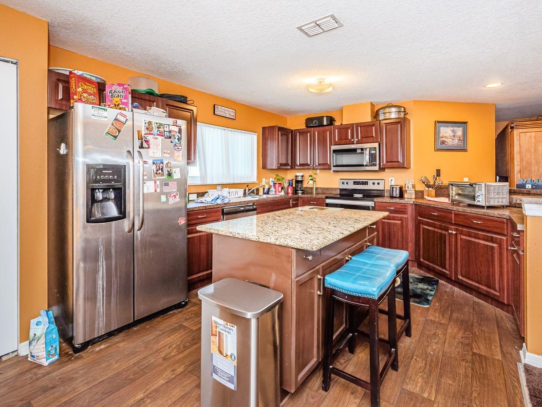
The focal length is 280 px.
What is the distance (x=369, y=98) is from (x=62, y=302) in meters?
4.56

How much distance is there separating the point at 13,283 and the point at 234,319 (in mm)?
1862

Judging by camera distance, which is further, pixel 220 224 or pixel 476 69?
pixel 476 69

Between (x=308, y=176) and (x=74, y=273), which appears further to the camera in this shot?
(x=308, y=176)

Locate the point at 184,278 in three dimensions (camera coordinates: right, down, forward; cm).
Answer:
(-87, 75, 278)

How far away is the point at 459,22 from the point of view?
2186 millimetres

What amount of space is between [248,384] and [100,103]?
8.37 ft

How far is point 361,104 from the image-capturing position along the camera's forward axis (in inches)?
183

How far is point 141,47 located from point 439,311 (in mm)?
3824

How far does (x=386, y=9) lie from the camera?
2.02 m

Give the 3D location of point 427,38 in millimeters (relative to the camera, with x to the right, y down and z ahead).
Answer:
(1376, -1449, 2427)

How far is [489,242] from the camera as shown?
281 centimetres

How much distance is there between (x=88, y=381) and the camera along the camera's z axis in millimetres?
1766

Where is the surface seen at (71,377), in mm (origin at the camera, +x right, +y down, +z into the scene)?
(-1302, 1133, 1808)

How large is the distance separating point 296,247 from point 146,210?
160cm

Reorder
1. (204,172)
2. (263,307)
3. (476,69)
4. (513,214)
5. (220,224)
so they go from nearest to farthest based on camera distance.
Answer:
1. (263,307)
2. (220,224)
3. (513,214)
4. (476,69)
5. (204,172)

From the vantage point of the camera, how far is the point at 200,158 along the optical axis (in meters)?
4.04

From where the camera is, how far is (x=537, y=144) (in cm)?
470

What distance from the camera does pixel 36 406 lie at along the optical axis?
1.56m

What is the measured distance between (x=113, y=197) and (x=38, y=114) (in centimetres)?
84

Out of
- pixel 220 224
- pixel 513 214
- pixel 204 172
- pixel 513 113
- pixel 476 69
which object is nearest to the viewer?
pixel 220 224

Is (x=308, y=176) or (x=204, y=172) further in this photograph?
(x=308, y=176)

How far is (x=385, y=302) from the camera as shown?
2904 mm
